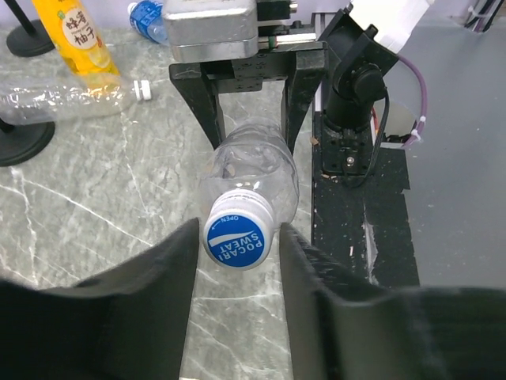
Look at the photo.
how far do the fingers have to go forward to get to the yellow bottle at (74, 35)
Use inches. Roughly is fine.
14 in
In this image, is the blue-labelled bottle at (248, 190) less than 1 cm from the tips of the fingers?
nope
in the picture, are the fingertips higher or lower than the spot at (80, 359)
higher
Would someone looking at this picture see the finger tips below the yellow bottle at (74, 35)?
yep
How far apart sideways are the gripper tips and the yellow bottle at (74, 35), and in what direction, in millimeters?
left: 252 mm
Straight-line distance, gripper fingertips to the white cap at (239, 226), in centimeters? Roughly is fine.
2 cm
